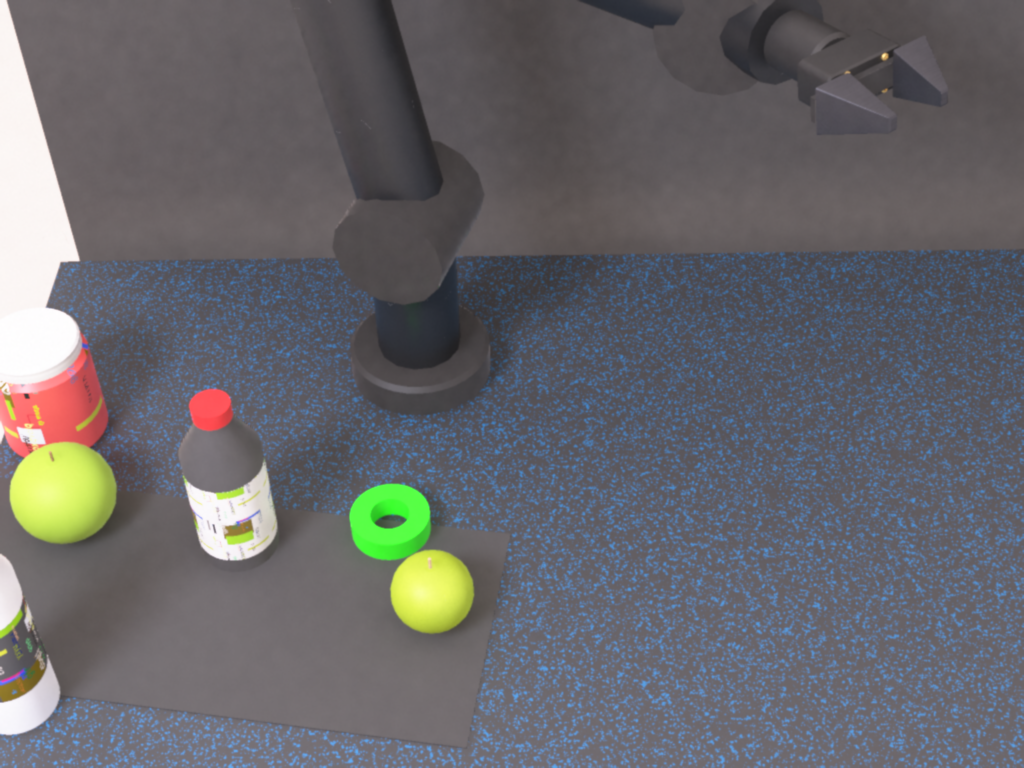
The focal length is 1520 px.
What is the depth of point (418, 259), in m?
1.211
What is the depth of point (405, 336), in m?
1.300
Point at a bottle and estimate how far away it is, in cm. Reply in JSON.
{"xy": [228, 485], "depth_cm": 114.1}
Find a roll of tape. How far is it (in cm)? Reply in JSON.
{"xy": [395, 537], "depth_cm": 120.9}
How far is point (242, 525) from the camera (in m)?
1.175
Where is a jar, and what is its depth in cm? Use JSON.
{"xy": [47, 382], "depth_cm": 124.0}
